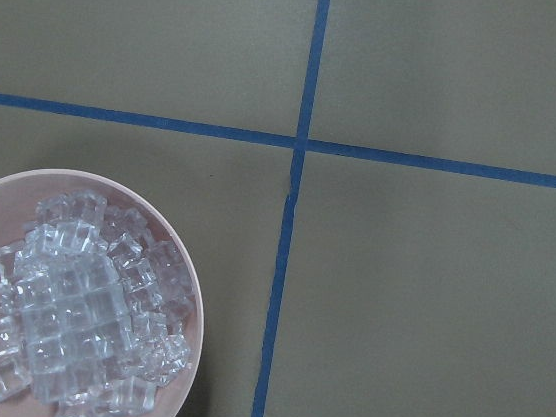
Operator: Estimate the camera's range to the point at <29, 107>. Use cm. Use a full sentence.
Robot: The range from the camera to the point at <29, 107> is 40.7 cm.
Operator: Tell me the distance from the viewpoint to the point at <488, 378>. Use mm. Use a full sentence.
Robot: From the lens, the point at <488, 378> is about 384 mm away.
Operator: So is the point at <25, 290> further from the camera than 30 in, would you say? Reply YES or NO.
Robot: NO
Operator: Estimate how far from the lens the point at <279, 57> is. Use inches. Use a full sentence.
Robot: The distance from the camera to the point at <279, 57> is 15.9 in.
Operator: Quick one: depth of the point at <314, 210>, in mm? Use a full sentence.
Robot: Along the camera's viewing axis, the point at <314, 210> is 395 mm out.
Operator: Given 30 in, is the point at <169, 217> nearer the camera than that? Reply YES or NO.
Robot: YES
